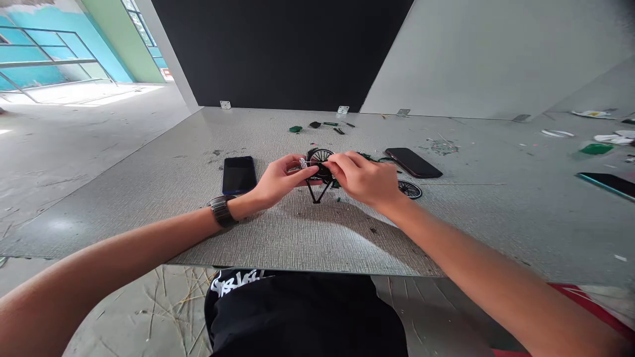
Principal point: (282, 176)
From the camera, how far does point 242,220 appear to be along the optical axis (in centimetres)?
27.8

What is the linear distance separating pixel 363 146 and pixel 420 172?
180 millimetres

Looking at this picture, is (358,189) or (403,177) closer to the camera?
(358,189)

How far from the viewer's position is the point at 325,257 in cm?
23.1

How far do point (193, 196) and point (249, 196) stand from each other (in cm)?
16.1

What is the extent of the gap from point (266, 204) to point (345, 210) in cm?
16.3

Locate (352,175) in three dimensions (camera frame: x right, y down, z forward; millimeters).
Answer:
(101, -1, 223)

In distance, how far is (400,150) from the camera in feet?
1.516

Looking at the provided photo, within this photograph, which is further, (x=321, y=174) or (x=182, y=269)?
(x=182, y=269)

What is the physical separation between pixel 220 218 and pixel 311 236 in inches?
5.95

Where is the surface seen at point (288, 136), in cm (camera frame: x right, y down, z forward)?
(1.8, -18.3, 53.4)

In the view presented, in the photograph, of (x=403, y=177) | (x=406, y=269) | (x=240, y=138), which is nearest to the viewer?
(x=406, y=269)

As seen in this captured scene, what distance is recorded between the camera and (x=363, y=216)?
291mm

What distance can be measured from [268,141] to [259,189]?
0.315 meters

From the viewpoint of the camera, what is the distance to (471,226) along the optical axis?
28.4 centimetres

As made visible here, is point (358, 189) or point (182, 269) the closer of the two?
point (358, 189)

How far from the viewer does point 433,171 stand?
0.403m

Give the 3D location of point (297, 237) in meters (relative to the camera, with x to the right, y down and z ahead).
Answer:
(0.024, 0.136, 0.255)

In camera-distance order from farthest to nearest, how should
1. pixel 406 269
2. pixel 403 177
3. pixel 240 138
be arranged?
pixel 240 138 > pixel 403 177 > pixel 406 269

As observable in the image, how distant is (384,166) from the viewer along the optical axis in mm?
226

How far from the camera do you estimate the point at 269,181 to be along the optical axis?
0.790 ft

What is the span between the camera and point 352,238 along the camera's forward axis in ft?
0.842

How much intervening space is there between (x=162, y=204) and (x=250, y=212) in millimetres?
198
